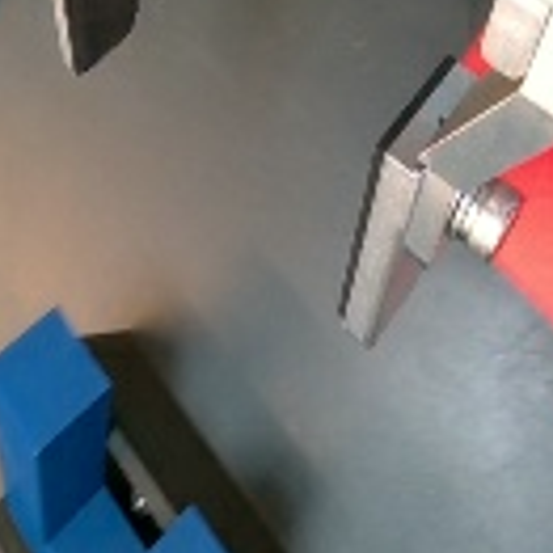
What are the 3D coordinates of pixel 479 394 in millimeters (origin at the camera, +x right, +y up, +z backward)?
(70, -31, -241)

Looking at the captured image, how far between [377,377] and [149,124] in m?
0.13

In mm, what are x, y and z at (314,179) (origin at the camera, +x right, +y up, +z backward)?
(14, 28, -262)

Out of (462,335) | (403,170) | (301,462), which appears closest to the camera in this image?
(403,170)

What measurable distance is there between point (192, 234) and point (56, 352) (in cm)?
8.4

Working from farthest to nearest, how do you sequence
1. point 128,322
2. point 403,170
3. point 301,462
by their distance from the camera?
point 128,322
point 301,462
point 403,170

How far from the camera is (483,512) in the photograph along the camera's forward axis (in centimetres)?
24.1

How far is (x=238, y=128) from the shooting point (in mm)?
273

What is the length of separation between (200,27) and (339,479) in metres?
0.15

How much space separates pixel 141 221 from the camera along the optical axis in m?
0.29

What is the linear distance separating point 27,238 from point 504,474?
225 mm

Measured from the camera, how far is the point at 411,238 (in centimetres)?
13.3

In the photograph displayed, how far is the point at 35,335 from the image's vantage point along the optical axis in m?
0.21

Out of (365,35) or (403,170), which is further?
(365,35)

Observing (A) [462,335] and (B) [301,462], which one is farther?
(B) [301,462]

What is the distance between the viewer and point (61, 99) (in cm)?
30.6

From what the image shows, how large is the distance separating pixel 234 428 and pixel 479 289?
0.10 m

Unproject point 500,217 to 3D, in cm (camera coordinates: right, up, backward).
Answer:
(4.2, 0.8, -13.1)

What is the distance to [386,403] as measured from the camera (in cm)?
25.3

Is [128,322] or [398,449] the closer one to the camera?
[398,449]

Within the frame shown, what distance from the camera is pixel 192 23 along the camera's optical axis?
280 millimetres

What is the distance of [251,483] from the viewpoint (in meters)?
0.27

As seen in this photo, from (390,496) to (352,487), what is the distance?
14 mm
